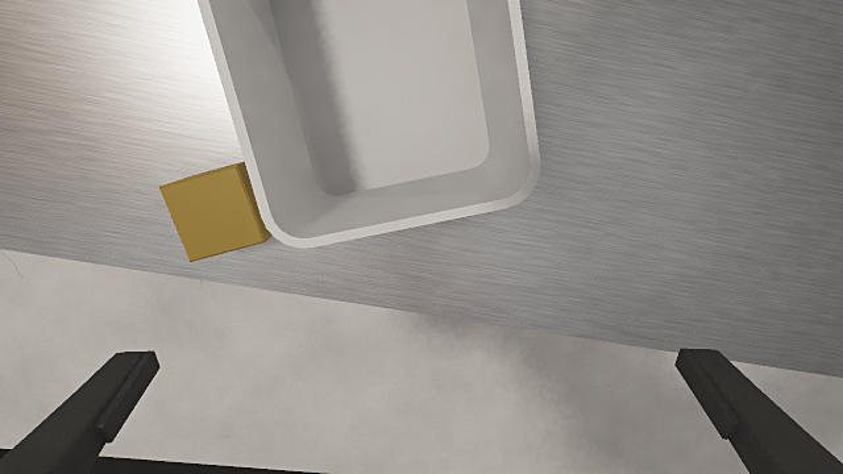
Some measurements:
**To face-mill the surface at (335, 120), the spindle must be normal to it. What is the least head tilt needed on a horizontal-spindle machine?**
90 deg

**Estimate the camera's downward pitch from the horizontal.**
75 deg

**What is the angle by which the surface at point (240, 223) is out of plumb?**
90 deg

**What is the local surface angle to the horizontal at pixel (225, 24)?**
90 deg

